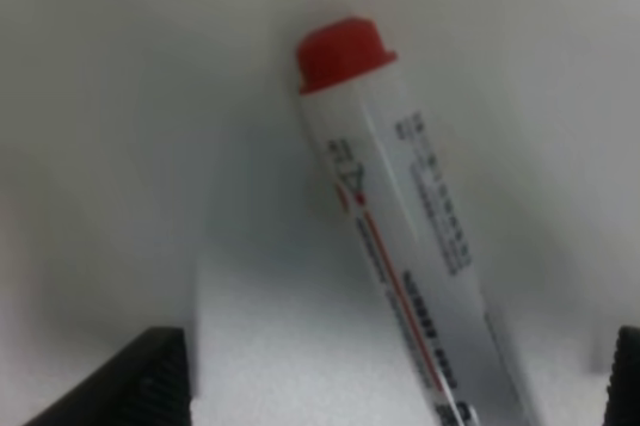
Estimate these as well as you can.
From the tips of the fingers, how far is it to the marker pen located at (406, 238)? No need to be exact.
0.03m

